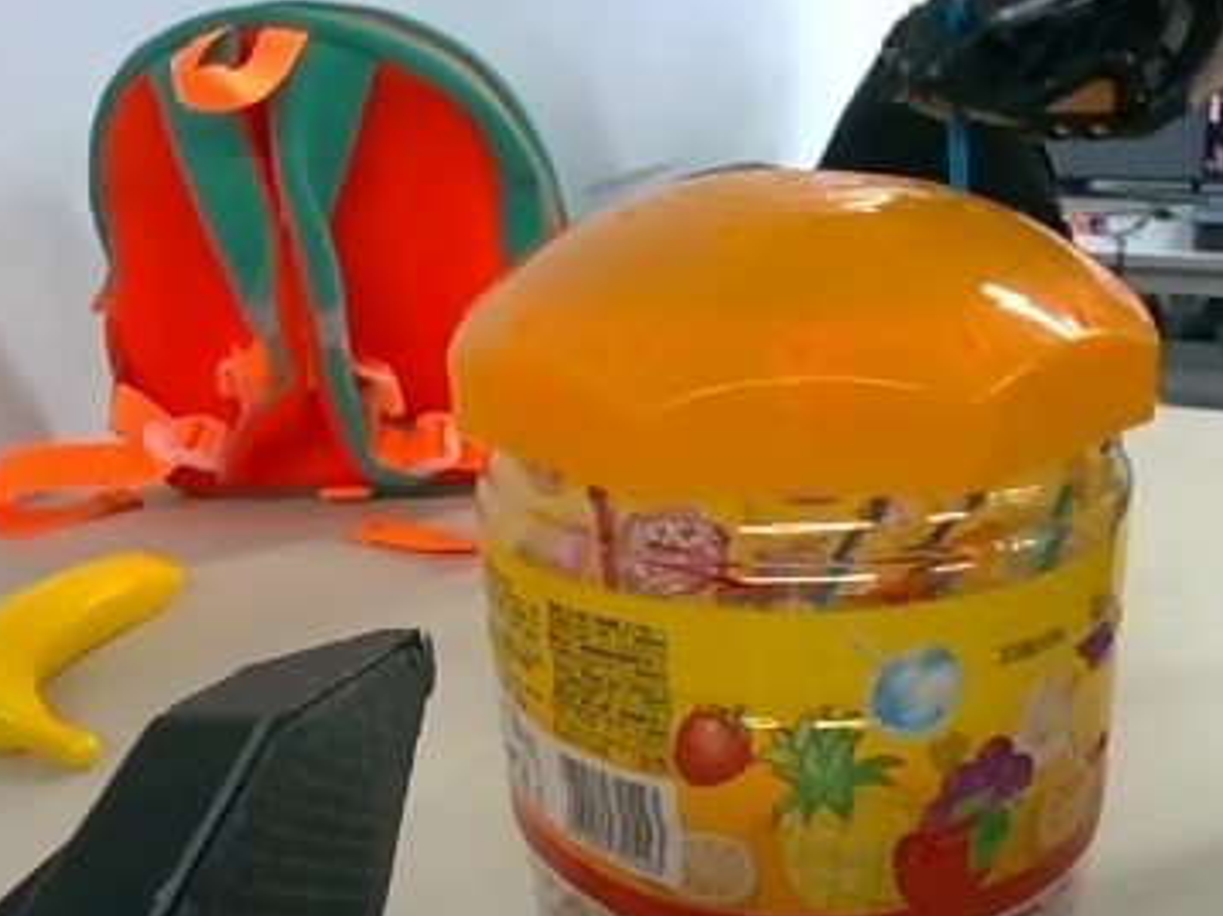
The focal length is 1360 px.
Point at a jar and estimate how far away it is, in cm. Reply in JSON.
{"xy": [794, 415], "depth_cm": 21.1}
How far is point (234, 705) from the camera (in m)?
0.078
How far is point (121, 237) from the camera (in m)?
0.677
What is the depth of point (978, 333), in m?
0.215
